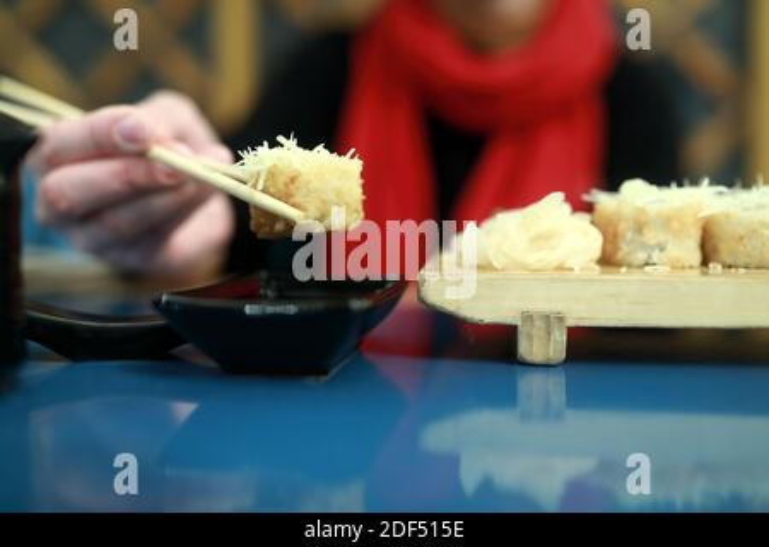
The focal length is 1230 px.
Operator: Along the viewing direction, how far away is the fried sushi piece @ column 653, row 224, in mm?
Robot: Around 487 millimeters
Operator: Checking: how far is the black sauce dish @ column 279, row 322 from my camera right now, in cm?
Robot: Around 43.2 centimeters
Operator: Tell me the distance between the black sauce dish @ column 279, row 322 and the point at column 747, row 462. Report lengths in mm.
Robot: Around 163 millimeters
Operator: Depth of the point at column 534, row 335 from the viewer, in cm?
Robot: Around 47.0 centimeters
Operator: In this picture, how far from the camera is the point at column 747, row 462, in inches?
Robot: Around 15.0 inches
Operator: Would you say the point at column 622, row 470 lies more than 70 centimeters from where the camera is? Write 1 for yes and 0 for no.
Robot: 0
